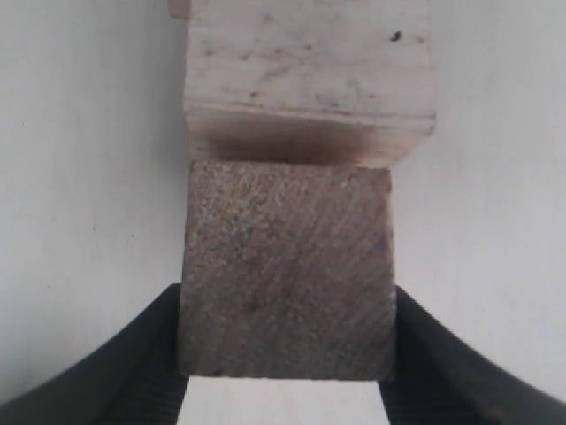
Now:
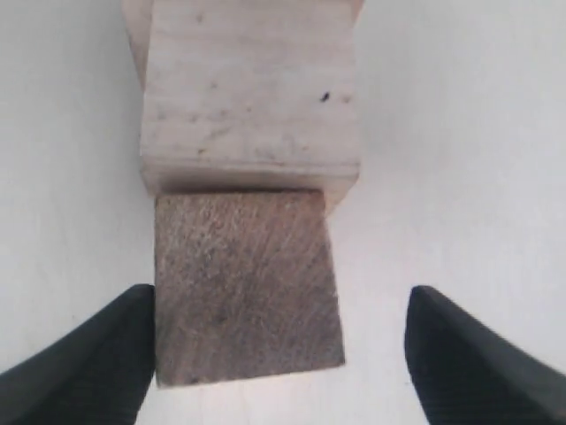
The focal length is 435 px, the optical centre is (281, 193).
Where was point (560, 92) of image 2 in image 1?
out of view
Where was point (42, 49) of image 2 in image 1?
out of view
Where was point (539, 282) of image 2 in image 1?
out of view
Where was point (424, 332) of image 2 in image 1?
on the gripper
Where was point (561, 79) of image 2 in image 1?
out of view
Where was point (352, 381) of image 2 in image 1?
hidden
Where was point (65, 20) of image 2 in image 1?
out of view
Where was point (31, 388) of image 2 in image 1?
on the gripper
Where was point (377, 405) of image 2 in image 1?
hidden
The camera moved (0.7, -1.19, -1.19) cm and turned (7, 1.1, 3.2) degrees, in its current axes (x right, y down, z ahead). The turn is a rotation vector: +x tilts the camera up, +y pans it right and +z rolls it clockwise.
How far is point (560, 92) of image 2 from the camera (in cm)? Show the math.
Same point in image 1: out of view, so can't triangulate
Depth ≈ 20.8 cm
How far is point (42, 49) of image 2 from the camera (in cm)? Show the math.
Same point in image 1: out of view, so can't triangulate
Depth ≈ 18.5 cm
